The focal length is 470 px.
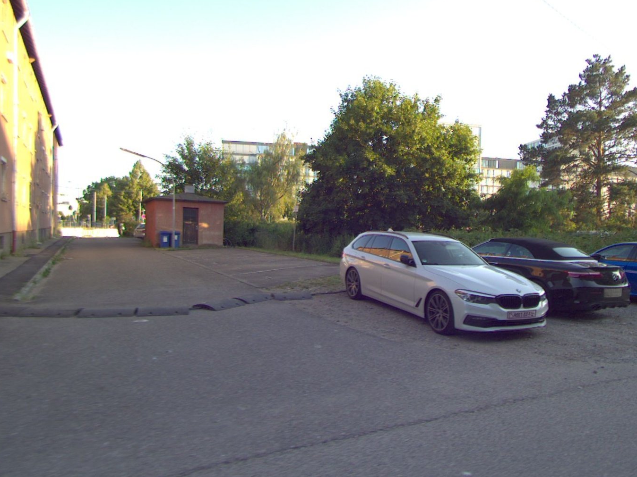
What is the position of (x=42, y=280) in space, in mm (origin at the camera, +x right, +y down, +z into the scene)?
(-6768, 1014, 12006)

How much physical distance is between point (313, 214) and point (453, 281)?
20322 mm

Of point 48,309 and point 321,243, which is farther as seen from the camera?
point 321,243

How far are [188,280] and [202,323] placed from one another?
5.00 meters

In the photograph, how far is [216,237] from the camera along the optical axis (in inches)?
1220

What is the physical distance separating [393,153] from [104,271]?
1657cm

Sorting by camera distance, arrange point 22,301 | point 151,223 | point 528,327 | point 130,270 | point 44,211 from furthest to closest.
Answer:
point 44,211
point 151,223
point 130,270
point 22,301
point 528,327

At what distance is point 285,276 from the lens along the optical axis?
11.9m

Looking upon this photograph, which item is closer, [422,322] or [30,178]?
[422,322]

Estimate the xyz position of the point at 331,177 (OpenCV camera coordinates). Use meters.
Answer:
(0.86, -3.57, 28.30)

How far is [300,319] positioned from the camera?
7.59m

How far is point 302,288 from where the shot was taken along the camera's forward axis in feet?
35.7

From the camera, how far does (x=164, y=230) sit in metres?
29.0

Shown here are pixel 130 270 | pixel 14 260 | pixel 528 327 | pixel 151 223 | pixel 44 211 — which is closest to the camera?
pixel 528 327

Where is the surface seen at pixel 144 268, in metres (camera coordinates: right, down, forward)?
(-5.36, 0.90, 14.84)

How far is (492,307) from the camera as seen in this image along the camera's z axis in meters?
6.62

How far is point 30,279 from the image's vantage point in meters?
11.5

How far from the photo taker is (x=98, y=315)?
7571 millimetres

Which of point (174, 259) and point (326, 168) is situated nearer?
point (174, 259)

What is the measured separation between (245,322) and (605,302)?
21.3ft

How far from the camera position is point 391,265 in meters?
8.34

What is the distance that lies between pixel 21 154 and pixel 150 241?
28.2 feet

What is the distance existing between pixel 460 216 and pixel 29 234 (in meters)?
23.9
